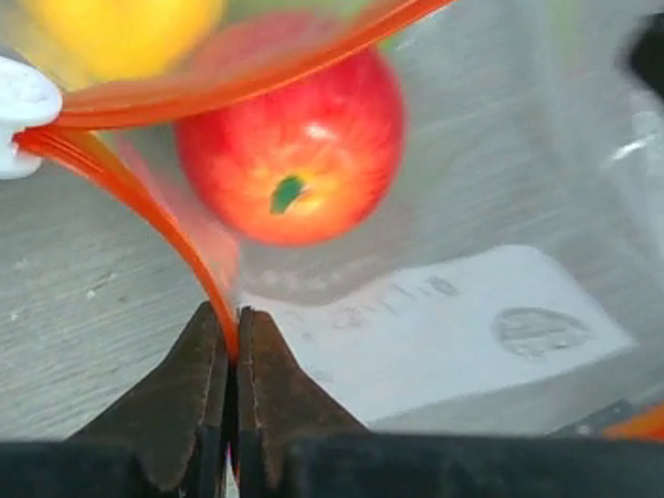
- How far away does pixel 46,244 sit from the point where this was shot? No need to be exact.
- About 311 mm.
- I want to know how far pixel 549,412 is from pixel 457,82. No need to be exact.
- Best guess: 205 mm.
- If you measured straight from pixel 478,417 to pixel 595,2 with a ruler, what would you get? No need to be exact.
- About 240 mm, straight-line.
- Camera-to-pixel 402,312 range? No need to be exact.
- Looks like 398 mm.
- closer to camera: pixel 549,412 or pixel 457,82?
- The nearer one is pixel 457,82.
